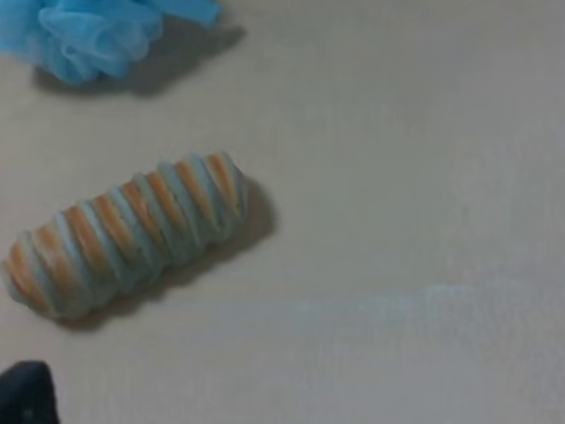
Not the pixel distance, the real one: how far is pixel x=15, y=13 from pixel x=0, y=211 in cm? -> About 14.0cm.
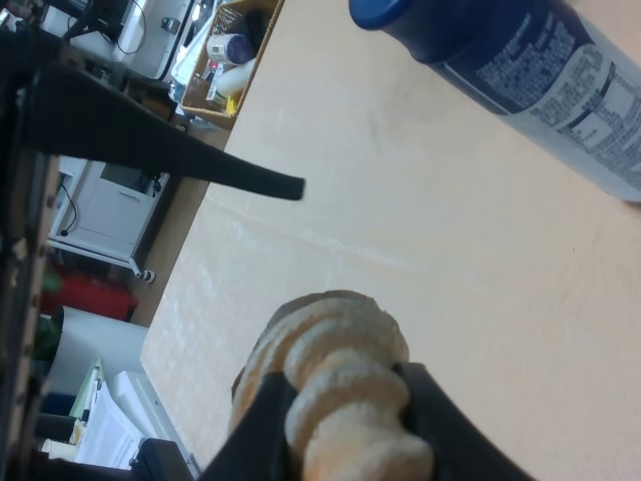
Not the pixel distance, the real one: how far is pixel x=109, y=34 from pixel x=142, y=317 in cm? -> About 88.3cm.
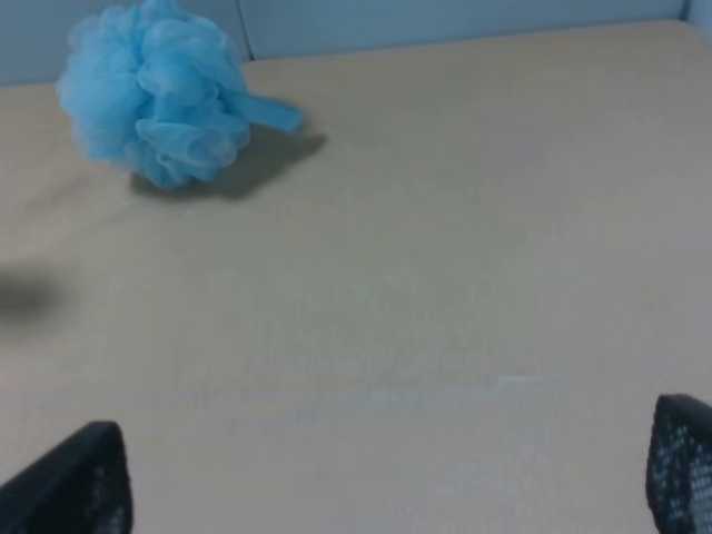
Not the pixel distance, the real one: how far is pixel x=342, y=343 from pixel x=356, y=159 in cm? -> About 19.9cm.
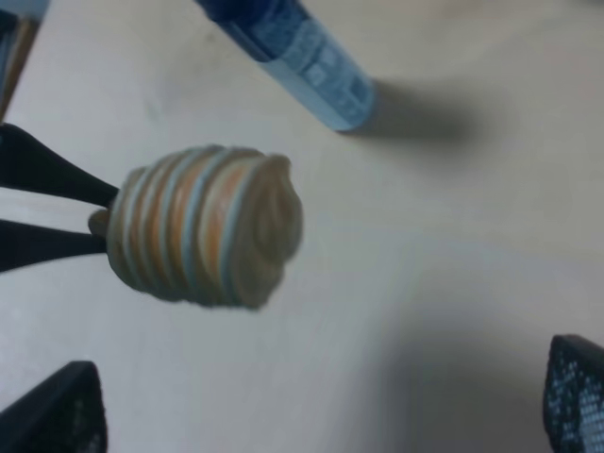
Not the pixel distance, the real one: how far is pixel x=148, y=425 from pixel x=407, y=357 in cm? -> About 22.4cm.
